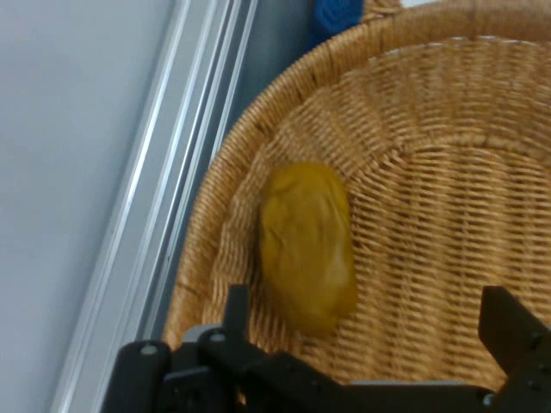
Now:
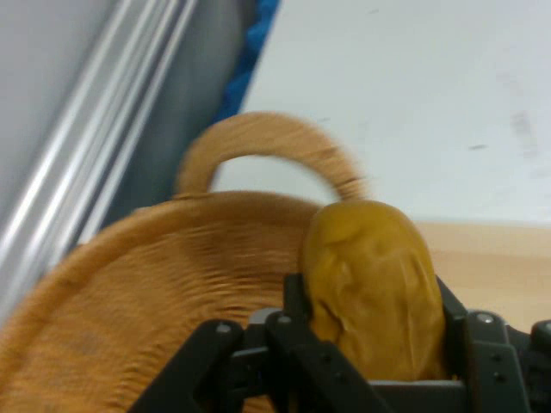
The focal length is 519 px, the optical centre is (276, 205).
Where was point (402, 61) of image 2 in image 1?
out of view
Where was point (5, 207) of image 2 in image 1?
[146, 89]
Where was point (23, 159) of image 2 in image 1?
[155, 42]
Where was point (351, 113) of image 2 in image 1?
out of view
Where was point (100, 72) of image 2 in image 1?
out of view
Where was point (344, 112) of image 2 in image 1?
out of view
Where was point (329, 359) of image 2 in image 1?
on the gripper
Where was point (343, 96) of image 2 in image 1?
out of view
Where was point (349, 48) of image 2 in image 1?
out of view
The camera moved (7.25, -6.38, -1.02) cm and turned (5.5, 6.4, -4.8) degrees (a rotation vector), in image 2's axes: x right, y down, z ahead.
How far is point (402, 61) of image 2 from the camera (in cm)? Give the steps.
Same point in image 1: out of view, so can't triangulate
Depth by eye ≈ 51.0 cm
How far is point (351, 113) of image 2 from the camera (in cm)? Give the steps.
Same point in image 1: out of view, so can't triangulate
Depth by eye ≈ 48.6 cm
